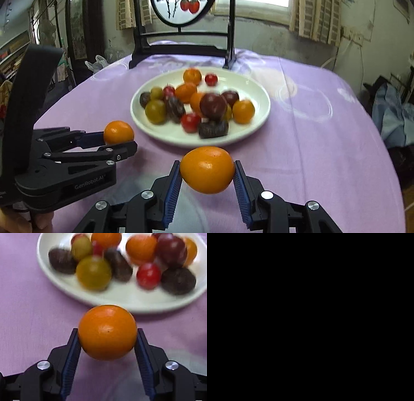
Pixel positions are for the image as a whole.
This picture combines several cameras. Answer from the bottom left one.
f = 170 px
Prompt: Tell me how far into the scene the orange at column 107, row 332 sits, measured from the camera. Measure in metres. Roughly is fine. Tell me briefly.
Response: I'd say 0.10 meters.

Prompt: Which has more distance from the camera: the spot at column 146, row 322 or the spot at column 90, row 341? Tell me briefly.
Response: The spot at column 146, row 322 sits farther back.

Prompt: distance camera the spot at column 0, row 305
Measure in metres. Roughly is fine. Tell me briefly.
Response: Around 0.19 meters.

Prompt: Give me the depth of the spot at column 9, row 251. Measure in metres. Roughly is fine. Tell me briefly.
Response: Close to 0.24 meters.

